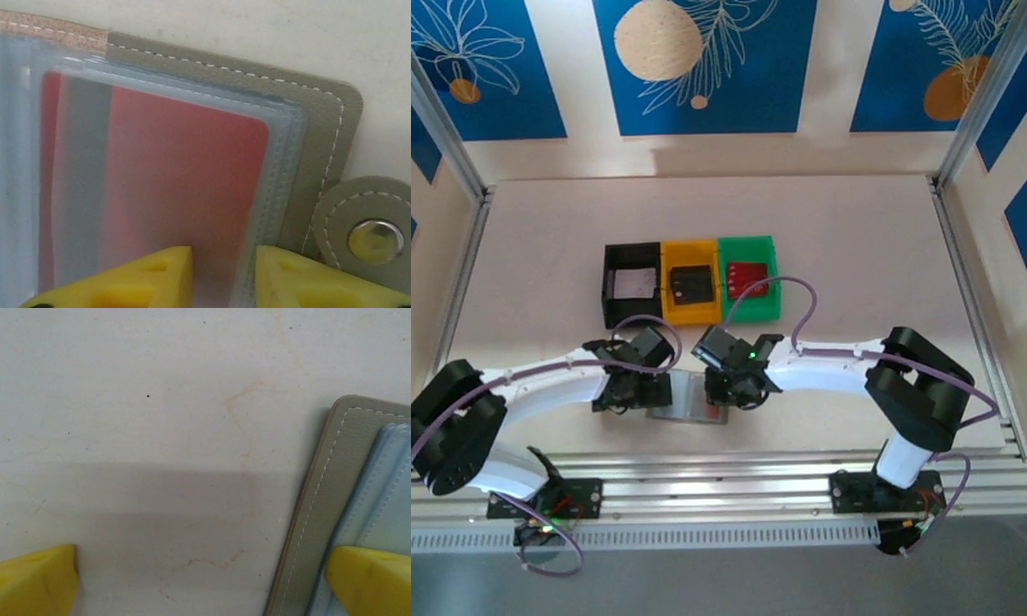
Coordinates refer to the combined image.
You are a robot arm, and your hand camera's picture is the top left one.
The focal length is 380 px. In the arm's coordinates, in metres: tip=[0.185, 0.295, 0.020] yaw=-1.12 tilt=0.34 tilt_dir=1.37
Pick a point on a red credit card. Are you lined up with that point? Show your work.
Red credit card: pixel (192, 178)
Going straight down, the gripper lands at: (225, 264)
Gap right in the image ≈ -0.008 m
Gap up in the image ≈ 0.023 m
Image right, in the arm's axes = (cos(yaw), sin(yaw)) = (cos(-1.12), sin(-1.12)) = (0.436, -0.900)
Image up, in the arm's axes = (-sin(yaw), cos(yaw)) = (0.900, 0.436)
Move = gap right * image right + gap up * image up = -0.008 * (0.436, -0.900) + 0.023 * (0.900, 0.436) = (0.017, 0.017) m
Target = tip + move = (0.185, 0.295) + (0.017, 0.017) = (0.202, 0.312) m
Distance to move = sqrt(0.017^2 + 0.017^2) = 0.024 m
Lined up (within 0.02 m)? 0.024 >= 0.02, so no
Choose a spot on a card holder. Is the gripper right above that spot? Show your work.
Card holder: pixel (324, 115)
Going straight down, the gripper lands at: (225, 264)
Gap right in the image ≈ 0.020 m
Gap up in the image ≈ 0.039 m
Image right, in the arm's axes = (cos(yaw), sin(yaw)) = (cos(-1.12), sin(-1.12)) = (0.436, -0.900)
Image up, in the arm's axes = (-sin(yaw), cos(yaw)) = (0.900, 0.436)
Move = gap right * image right + gap up * image up = 0.020 * (0.436, -0.900) + 0.039 * (0.900, 0.436) = (0.044, -0.001) m
Target = tip + move = (0.185, 0.295) + (0.044, -0.001) = (0.229, 0.294) m
Distance to move = sqrt(0.044^2 + (-0.001)^2) = 0.044 m
Lined up (within 0.02 m)? 0.044 >= 0.02, so no
